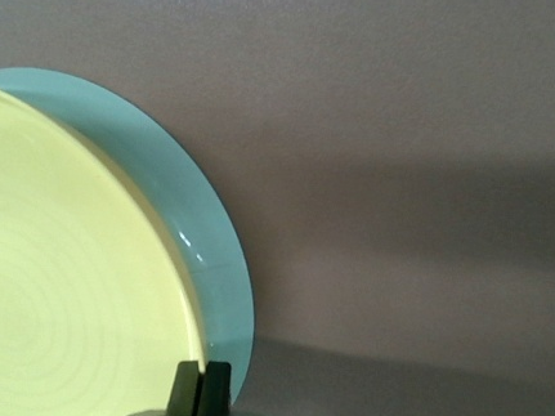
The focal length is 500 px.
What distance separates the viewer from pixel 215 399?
0.434 ft

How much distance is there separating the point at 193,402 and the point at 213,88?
0.316 ft

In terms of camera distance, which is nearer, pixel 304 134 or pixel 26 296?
pixel 304 134

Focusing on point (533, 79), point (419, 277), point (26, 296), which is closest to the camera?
point (533, 79)

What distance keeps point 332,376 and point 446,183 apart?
7.9cm

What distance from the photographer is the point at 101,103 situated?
6.77 inches

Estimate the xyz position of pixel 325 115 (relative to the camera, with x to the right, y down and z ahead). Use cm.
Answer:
(1.4, -2.9, 15.6)

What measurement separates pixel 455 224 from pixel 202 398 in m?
0.090

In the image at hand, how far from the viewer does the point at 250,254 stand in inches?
6.87

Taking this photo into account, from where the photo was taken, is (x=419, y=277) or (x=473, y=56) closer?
(x=473, y=56)

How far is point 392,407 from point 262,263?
0.068 m

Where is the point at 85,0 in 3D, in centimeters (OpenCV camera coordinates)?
(-6.5, -7.0, 16.4)

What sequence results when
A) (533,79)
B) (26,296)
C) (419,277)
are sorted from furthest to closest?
(26,296) > (419,277) > (533,79)

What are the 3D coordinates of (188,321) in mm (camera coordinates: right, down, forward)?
(-28, 35, 152)

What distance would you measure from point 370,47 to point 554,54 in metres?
0.048

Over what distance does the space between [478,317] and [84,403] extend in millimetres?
149

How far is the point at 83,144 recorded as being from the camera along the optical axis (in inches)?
5.74

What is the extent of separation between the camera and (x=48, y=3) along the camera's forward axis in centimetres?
16.8

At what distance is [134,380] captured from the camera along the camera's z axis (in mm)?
180

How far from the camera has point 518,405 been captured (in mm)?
166

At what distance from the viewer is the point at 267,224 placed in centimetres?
17.0

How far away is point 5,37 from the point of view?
175 mm
